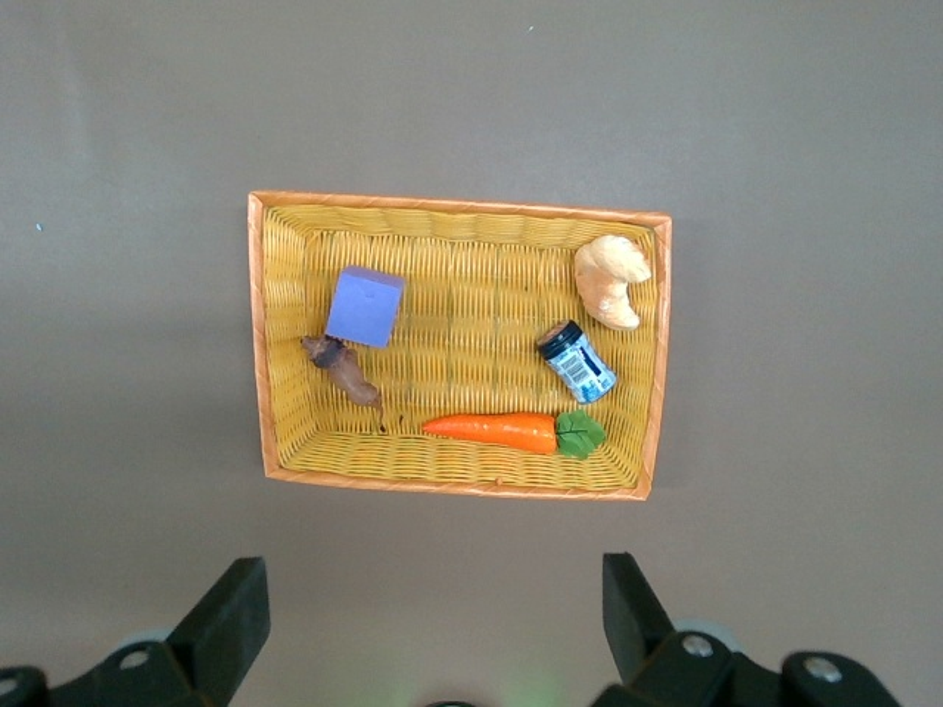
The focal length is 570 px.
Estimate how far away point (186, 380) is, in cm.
61.6
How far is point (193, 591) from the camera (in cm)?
65.7
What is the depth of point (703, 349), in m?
0.604
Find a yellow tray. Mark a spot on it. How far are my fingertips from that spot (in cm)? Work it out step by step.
Where the fingertips would meet: at (437, 563), depth ≈ 16.4 cm
Yellow tray: at (282, 339), depth ≈ 56.2 cm
Forward = object depth - fingertip depth = 56.2 - 16.4 = 39.8 cm
Right of the fingertips ≈ -17.9 cm
Down from the fingertips ≈ -7.6 cm
Straight-line distance = √(forward² + right² + down²) = √(39.8² + (-17.9)² + (-7.6)²) = 44.3 cm
